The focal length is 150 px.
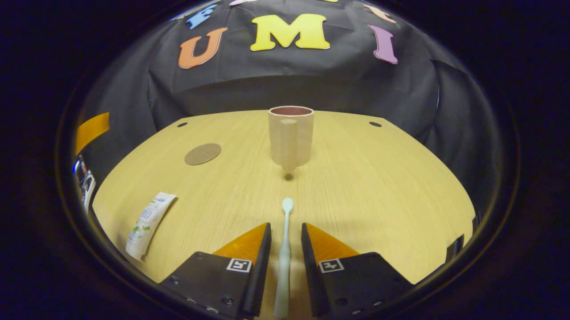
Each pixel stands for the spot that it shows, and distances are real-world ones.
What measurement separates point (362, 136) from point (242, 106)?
20.93 inches

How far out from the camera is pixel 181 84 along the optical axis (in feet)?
1.585

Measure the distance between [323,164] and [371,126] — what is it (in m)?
0.368

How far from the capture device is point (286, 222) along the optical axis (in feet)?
0.522

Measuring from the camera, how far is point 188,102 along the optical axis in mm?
560

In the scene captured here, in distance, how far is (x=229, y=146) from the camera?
32.5 centimetres

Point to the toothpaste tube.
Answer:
(147,220)

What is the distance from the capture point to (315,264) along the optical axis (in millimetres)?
72

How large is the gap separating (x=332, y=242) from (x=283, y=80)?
2.111 ft

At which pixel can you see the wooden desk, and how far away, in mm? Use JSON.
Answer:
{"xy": [378, 178], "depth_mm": 229}

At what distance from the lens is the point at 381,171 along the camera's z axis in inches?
9.58

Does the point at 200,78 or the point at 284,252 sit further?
the point at 200,78

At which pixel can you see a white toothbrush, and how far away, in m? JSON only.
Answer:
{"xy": [285, 249], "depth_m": 0.128}

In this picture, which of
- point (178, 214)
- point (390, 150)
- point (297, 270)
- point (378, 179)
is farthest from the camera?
point (390, 150)

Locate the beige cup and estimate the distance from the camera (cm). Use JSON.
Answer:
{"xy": [291, 135], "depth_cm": 20.3}

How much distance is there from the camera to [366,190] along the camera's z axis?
206 millimetres

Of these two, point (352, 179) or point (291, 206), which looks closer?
point (291, 206)

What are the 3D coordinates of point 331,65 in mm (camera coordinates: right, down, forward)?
(196, -485, 450)

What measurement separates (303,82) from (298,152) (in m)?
0.463

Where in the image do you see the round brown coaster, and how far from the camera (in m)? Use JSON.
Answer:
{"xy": [203, 154], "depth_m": 0.295}

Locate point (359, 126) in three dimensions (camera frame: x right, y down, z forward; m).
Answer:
(0.266, -0.158, 0.455)

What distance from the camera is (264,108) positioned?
0.610 metres
